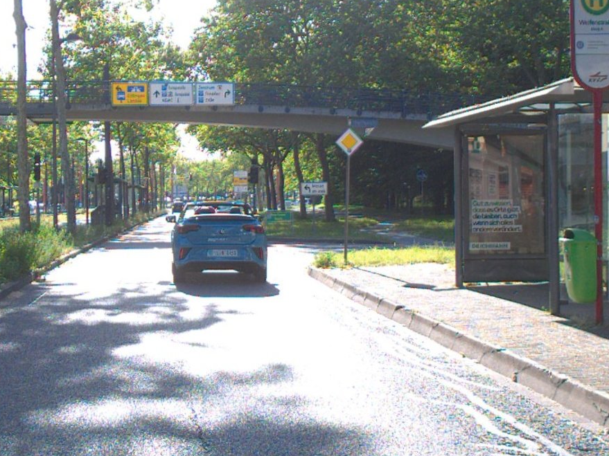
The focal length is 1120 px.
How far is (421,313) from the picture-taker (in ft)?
45.6

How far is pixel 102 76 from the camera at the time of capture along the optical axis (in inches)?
2298

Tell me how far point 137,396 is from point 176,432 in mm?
1321

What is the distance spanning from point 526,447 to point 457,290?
905cm

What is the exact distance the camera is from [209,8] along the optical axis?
67.3 metres

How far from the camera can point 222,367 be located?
10.4 metres

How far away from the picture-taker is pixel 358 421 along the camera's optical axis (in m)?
7.92

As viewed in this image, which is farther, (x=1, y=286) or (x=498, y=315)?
(x=1, y=286)

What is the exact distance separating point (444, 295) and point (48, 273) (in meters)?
9.26

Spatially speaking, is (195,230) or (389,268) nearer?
(195,230)

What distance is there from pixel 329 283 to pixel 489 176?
4315 mm

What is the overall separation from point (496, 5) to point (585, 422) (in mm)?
55797

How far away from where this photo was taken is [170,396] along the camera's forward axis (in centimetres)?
875

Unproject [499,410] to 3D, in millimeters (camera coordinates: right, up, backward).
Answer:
(1435, -1288, -8535)

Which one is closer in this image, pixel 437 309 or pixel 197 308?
pixel 437 309

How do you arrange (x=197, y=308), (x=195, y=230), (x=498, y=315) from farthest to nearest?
(x=195, y=230), (x=197, y=308), (x=498, y=315)

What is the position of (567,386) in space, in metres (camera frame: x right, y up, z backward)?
(2.04, -1.18, -9.07)

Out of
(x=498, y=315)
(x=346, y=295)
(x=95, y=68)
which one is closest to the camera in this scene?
(x=498, y=315)

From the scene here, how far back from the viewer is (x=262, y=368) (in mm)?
10322

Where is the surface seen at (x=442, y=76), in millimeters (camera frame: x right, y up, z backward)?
(8606, 9135, -71765)

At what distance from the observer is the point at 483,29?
59773mm

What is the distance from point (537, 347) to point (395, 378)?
5.09 feet

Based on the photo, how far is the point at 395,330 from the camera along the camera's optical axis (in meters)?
13.7
